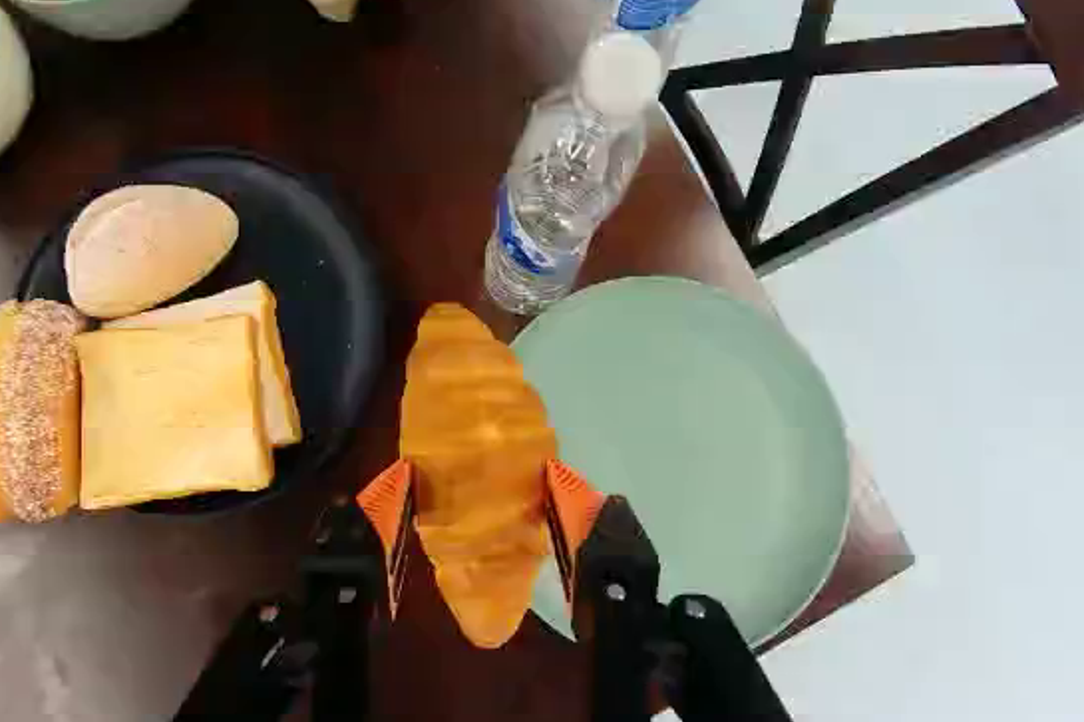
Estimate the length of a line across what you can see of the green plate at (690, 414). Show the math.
Actual span ≈ 24.6 cm
Edge pixels: (598, 285), (815, 590)
Span in the image = √((815 - 598)² + (590 - 285)²) = 374 px
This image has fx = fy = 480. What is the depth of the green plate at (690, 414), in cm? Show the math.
Depth = focal length × actual span / span in the image = 480 × 24.6 / 374 = 31.6 cm
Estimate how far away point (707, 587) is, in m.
0.315
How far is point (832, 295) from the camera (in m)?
1.103
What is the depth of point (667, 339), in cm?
33.6
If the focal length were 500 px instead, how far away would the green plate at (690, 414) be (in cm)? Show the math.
Depth = focal length × actual span / span in the image = 500 × 24.6 / 374 = 32.9 cm
